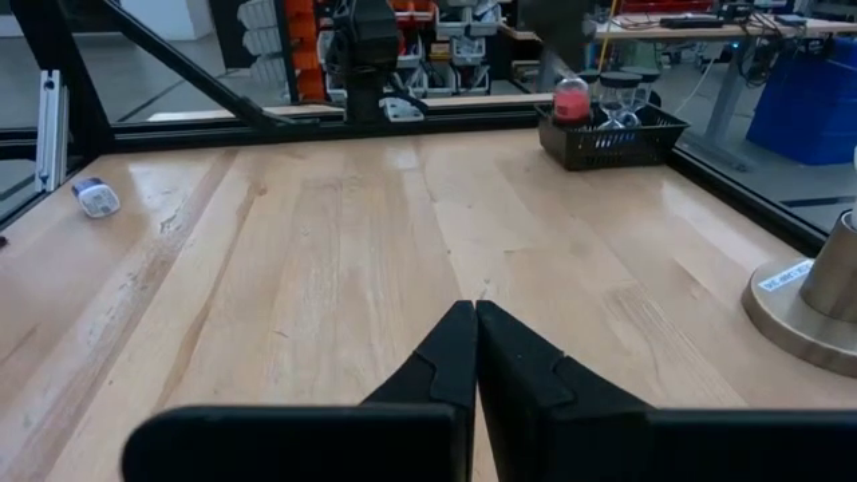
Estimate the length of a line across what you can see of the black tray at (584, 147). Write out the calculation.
Real span: about 16.4 cm
Edges: (540, 139), (683, 130)
Span in the image = sqrt((683 - 540)^2 + (139 - 130)^2) = 143 px
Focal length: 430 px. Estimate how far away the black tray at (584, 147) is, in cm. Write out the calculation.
Depth = focal length * real span / span in the image = 430 * 16.4 / 143 = 49.3 cm
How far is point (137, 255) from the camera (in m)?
0.381
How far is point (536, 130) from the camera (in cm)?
64.3
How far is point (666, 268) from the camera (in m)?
0.356
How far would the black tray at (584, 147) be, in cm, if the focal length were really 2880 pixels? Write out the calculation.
Depth = focal length * real span / span in the image = 2880 * 16.4 / 143 = 330.3 cm
